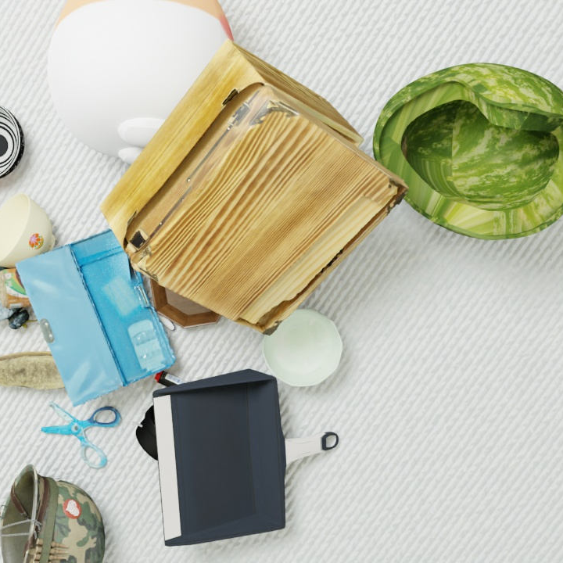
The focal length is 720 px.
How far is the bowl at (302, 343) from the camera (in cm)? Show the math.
Edges: (262, 348), (343, 348)
Actual span across the line of sight ≈ 12.1 cm
Apparent span = 343 − 262 = 81 px
Depth = focal length × actual span ÷ apparent span = 720 × 12.1 ÷ 81 = 107.6 cm
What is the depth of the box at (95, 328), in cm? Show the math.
Edges: (68, 244), (127, 385)
Actual span across the line of sight ≈ 22.7 cm
Apparent span = √((127 − 68)² + (385 − 244)²) = 153 px
Depth = focal length × actual span ÷ apparent span = 720 × 22.7 ÷ 153 = 106.8 cm
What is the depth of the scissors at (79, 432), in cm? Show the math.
Edges: (49, 403), (117, 426)
Actual span across the line of sight ≈ 11.4 cm
Apparent span = √((117 − 49)² + (426 − 403)²) = 72 px
Depth = focal length × actual span ÷ apparent span = 720 × 11.4 ÷ 72 = 114.0 cm
